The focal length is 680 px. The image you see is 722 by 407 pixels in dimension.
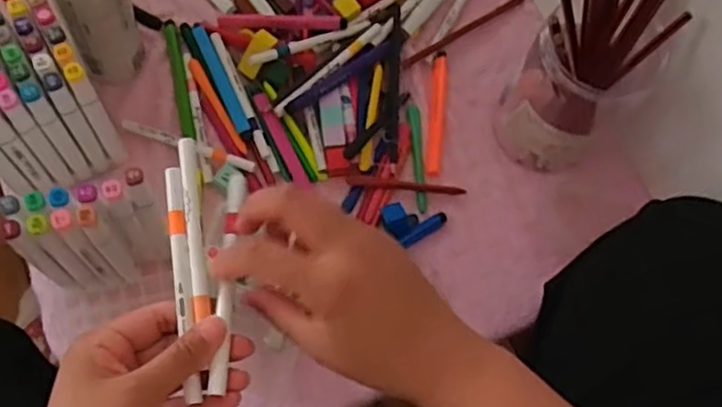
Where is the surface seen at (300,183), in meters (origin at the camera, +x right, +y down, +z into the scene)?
(-0.059, -0.019, 0.649)

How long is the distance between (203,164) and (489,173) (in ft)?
0.90

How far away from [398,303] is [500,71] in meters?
0.44

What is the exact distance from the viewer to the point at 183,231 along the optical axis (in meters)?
0.39

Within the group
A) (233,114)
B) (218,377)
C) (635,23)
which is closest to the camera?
(218,377)

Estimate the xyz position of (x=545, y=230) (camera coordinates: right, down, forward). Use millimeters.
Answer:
(169, 26, 651)

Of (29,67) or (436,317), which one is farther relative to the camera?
(29,67)

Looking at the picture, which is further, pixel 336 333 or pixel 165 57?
pixel 165 57

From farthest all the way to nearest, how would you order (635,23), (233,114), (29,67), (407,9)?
(407,9), (233,114), (635,23), (29,67)

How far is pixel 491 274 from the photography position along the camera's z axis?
0.65 m

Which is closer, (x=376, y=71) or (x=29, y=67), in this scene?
(x=29, y=67)

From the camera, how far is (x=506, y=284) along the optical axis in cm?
64.3

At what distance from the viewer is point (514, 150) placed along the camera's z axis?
694 mm

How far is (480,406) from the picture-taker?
35.5cm

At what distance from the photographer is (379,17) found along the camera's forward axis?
2.334 feet

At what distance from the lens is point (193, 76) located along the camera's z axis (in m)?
0.67

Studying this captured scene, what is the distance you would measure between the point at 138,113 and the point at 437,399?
1.414 feet

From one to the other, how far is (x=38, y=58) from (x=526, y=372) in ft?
1.31

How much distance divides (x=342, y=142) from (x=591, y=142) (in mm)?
242

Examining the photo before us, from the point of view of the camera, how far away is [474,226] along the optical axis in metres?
0.65

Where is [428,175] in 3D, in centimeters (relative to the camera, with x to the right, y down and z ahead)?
(6.3, -2.6, 66.7)

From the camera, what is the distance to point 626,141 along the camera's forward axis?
2.257 ft

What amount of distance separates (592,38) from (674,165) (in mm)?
138
